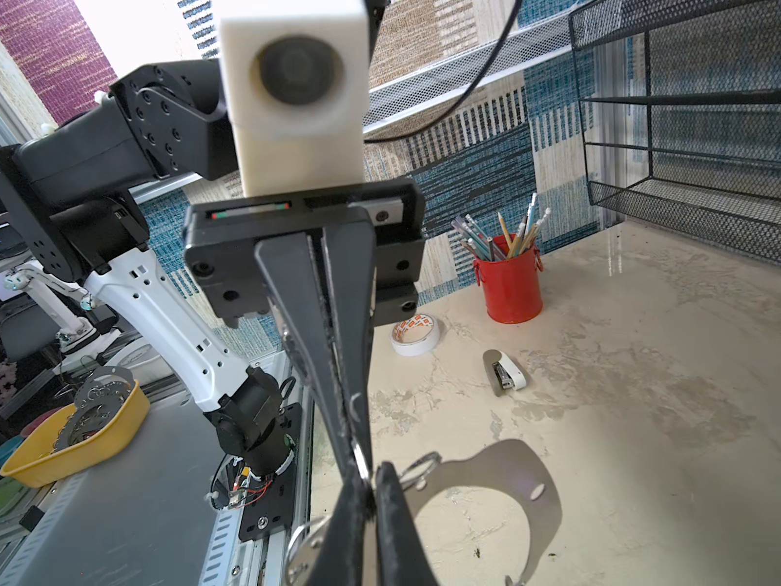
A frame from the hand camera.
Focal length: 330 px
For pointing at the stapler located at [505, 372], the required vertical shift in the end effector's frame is down.
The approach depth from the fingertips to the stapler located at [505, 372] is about 299mm.
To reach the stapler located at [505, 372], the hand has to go right.
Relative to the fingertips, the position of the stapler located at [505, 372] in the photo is higher.
